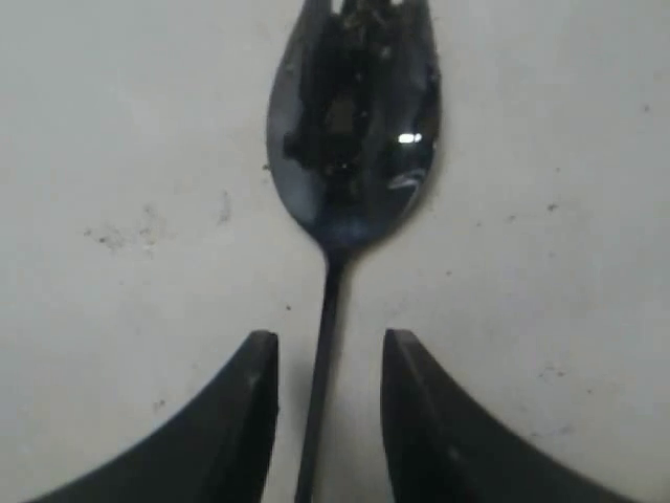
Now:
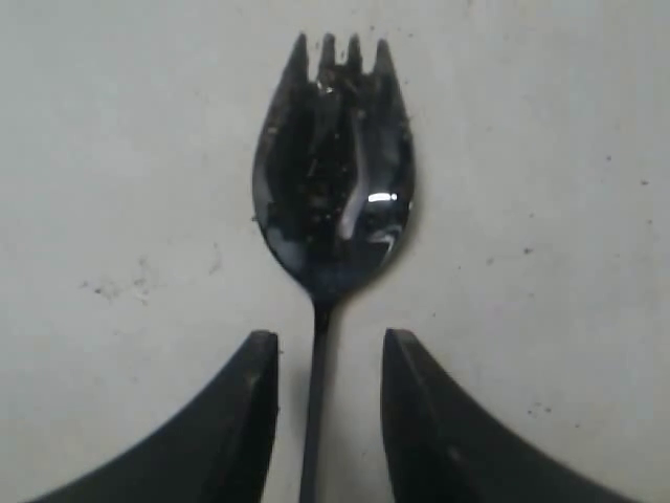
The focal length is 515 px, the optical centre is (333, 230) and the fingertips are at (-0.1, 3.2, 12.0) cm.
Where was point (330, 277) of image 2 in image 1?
[344, 230]
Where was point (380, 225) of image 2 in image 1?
[402, 169]
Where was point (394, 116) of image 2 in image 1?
[422, 52]
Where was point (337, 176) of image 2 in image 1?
[356, 121]
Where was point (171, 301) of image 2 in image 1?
[177, 253]
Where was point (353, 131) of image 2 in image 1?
[376, 70]
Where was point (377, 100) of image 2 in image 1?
[405, 33]
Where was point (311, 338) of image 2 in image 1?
[321, 302]
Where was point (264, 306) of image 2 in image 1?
[274, 266]
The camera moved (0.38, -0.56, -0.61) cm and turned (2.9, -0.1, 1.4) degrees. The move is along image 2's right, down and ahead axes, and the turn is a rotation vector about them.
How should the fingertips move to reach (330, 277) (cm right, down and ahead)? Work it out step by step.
Match in image 1: (344, 230)
Lens distortion: small
Without the rotation = (344, 230) rotated by (-2.9, 0.1, -1.4) degrees = (345, 256)
Disparity in y = 256 - 277 = -21 px
Pixels from centre = 256 - 230 = 26 px
Depth = (focal length · move down - pixels from centre · move ahead) / disparity = (515 · (-0.56) - 26 · (-0.61)) / (-21) = (-288.4 - (-15.86)) / (-21) = -272.54 / (-21) = 13.0 cm
Right of the camera = (x - centre x) · depth / focal length = (330 - 333) · 13.0 / 515 = -0.1 cm
Down from the camera = (y - centre y) · depth / focal length = (277 - 230) · 13.0 / 515 = 1.2 cm
From the fingertips = (right, down, depth) - fingertips = (-0.1, 1.2, 13.0) - (-0.1, 3.2, 12.0) = (0.0, -2.0, 1.0) cm
Between the fingers? no
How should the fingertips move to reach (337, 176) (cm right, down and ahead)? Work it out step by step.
Match in image 1: (356, 121)
Lens distortion: small
Without the rotation = (356, 121) rotated by (-2.9, 0.1, -1.4) degrees = (354, 147)
Disparity in y = 147 - 176 = -29 px
Pixels from centre = 147 - 230 = -83 px
Depth = (focal length · move down - pixels from centre · move ahead) / disparity = (515 · (-0.56) - (-83) · (-0.61)) / (-29) = (-288.4 - 50.63) / (-29) = -339.03 / (-29) = 11.7 cm
Right of the camera = (x - centre x) · depth / focal length = (337 - 333) · 11.7 / 515 = 0.1 cm
Down from the camera = (y - centre y) · depth / focal length = (176 - 230) · 11.7 / 515 = -1.2 cm
From the fingertips = (right, down, depth) - fingertips = (0.1, -1.2, 11.7) - (-0.1, 3.2, 12.0) = (0.2, -4.4, -0.3) cm
Between the fingers? no
